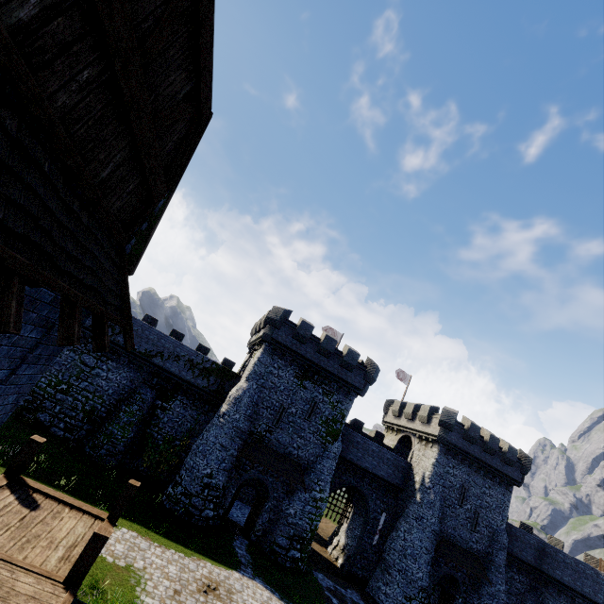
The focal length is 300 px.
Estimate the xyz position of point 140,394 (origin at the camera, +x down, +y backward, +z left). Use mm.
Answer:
(7584, -24891, 13340)

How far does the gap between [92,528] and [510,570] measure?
41.0m

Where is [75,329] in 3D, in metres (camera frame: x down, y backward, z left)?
(0.35, -3.76, 2.81)

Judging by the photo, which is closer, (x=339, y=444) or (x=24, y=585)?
(x=24, y=585)

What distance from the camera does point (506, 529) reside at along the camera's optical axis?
31516 millimetres

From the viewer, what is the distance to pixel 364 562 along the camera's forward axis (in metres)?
28.2

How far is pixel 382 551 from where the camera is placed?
28.7m

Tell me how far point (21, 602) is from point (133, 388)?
22397 mm

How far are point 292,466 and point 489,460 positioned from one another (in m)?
20.5

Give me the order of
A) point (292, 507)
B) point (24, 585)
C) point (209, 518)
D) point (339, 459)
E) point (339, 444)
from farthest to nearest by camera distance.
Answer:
point (339, 459) > point (339, 444) > point (292, 507) > point (209, 518) > point (24, 585)

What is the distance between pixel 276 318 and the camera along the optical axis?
86.8 feet

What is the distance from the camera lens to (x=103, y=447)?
2231 cm

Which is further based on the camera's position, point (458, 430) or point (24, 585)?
point (458, 430)

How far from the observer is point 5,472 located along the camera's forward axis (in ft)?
27.2

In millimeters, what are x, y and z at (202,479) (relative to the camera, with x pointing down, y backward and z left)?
(12904, -21906, 7222)

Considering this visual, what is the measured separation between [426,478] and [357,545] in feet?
29.3

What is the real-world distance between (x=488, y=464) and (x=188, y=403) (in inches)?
1170

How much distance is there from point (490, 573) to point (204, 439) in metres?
28.9

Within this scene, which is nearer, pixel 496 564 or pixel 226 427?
pixel 226 427

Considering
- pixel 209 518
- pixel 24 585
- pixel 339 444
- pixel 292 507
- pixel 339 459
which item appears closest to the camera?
pixel 24 585

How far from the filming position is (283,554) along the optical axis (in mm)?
22594

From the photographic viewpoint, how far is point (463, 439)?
98.0 feet

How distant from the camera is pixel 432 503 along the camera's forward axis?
2750 centimetres
